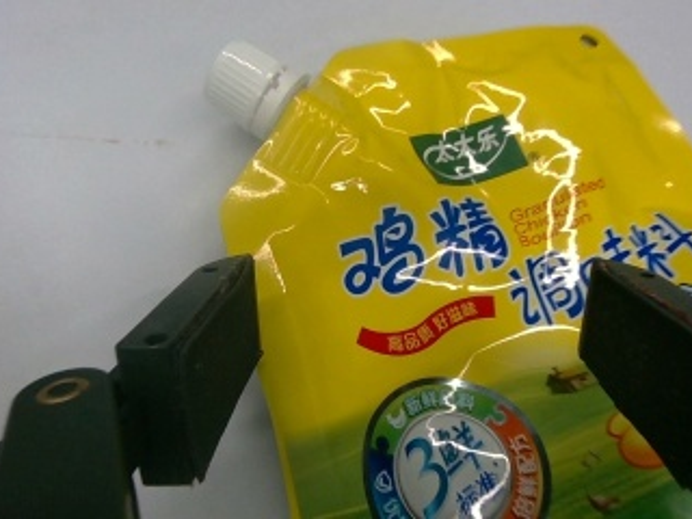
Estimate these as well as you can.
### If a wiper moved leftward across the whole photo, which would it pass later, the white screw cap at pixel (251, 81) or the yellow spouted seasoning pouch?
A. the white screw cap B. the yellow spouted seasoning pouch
A

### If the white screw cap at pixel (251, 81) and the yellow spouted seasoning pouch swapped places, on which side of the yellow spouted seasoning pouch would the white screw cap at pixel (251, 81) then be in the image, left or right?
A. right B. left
A

